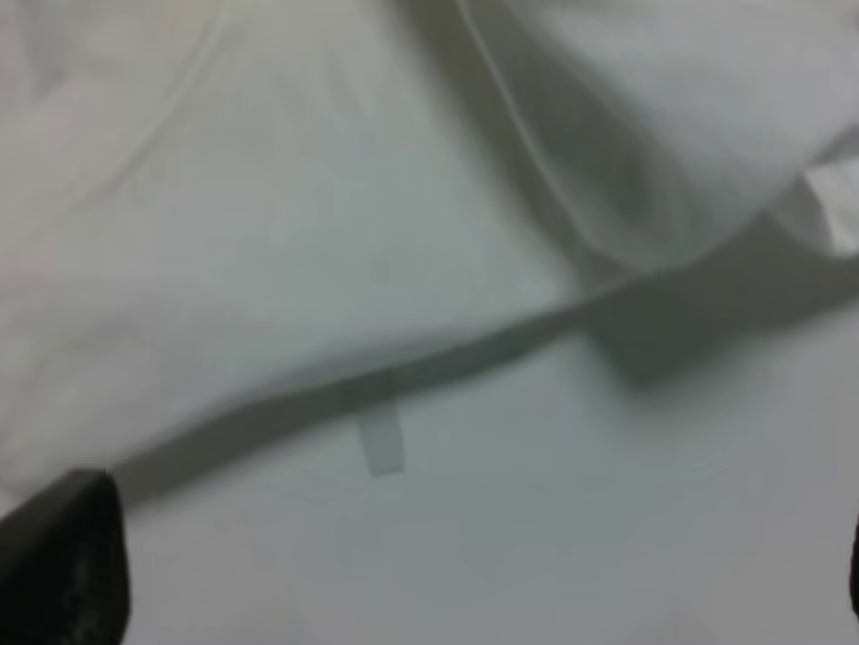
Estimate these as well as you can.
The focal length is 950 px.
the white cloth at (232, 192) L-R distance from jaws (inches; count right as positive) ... -2.1
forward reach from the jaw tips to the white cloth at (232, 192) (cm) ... 9.9
